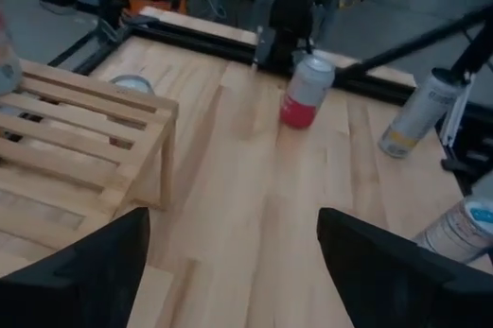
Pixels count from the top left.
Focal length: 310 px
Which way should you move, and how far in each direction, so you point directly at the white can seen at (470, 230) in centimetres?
right 25.2cm and down 10.6cm
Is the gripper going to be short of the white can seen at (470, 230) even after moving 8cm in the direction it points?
yes
